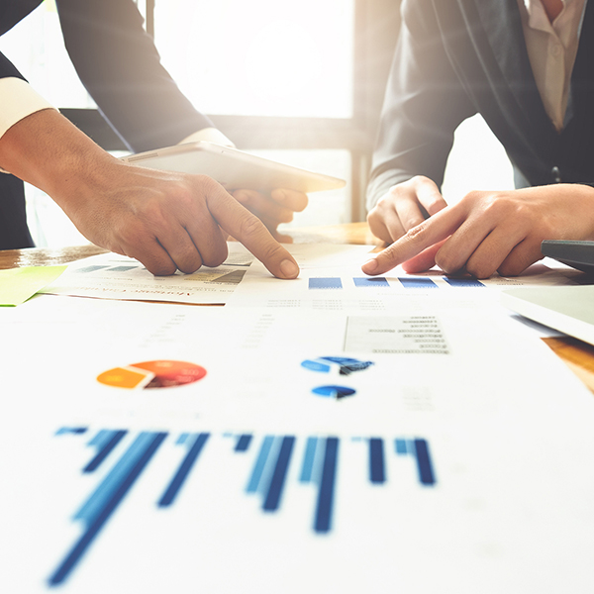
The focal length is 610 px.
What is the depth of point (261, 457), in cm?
23.5
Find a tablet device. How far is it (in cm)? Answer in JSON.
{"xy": [235, 167], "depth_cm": 59.8}
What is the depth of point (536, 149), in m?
0.761
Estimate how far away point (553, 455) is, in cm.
23.4
